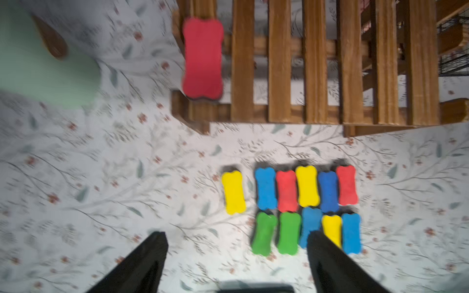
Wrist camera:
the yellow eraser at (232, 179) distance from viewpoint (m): 0.297
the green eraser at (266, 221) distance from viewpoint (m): 0.297
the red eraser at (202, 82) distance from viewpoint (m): 0.149
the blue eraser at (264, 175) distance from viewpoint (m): 0.301
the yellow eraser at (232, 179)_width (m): 0.033
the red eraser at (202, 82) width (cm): 3.3
